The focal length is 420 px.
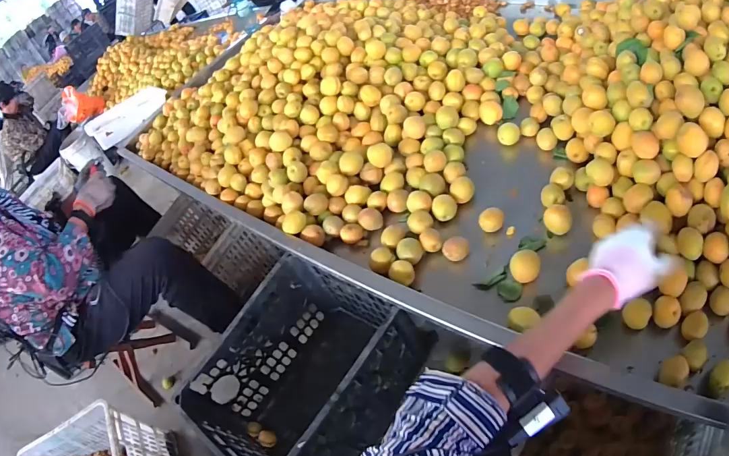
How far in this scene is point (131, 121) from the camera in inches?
55.88

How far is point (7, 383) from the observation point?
1319 mm

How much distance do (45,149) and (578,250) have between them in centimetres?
304.8

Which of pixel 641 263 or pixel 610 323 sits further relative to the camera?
pixel 610 323

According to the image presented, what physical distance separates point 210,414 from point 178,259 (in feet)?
1.197

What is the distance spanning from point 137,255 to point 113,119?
39.29 inches

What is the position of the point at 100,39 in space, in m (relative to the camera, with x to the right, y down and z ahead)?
(-2.437, -1.670, 2.945)

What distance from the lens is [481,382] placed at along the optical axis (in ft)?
1.139

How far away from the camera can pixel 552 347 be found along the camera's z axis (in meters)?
0.365

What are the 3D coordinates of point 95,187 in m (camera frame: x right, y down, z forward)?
(-0.687, -0.089, 0.897)

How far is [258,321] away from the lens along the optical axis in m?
0.934

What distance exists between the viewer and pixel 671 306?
1.430 ft

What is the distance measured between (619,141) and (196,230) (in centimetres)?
130.3

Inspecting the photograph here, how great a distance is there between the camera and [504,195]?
2.352 feet

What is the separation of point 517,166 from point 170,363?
122.3 cm

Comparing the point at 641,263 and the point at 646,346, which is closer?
the point at 641,263

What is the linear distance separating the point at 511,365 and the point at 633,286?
153mm

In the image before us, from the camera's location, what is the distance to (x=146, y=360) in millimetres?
1258

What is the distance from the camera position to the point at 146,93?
60.43 inches

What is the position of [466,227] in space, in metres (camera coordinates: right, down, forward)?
(0.179, 0.001, 0.710)
